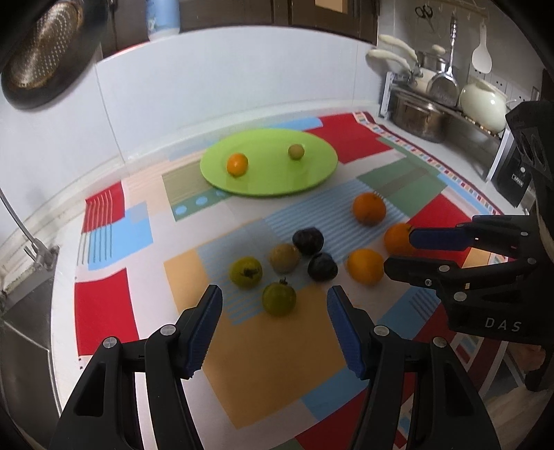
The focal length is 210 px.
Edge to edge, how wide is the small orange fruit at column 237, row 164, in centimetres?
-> 3.2 centimetres
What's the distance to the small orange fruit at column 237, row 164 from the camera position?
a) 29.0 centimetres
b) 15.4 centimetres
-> a
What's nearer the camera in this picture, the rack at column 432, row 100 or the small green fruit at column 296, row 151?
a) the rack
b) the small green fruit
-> b
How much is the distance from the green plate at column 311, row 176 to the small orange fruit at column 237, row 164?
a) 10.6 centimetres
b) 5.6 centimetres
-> a
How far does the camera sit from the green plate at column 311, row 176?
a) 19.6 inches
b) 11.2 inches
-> b
